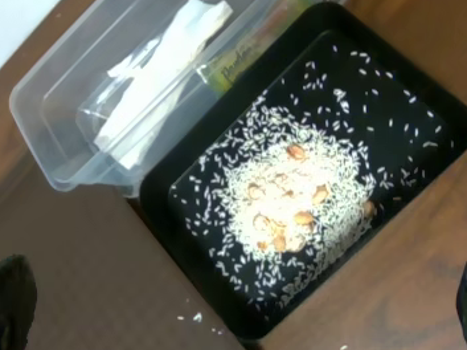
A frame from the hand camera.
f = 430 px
### Before I do anything, I need to know how wide the black tray at (410, 105) is.
A) 324mm
B) 942mm
C) 552mm
D) 190mm
D)

### Could you tell me how long the black tray at (410, 105) is in the real world?
A) 178mm
B) 287mm
B)

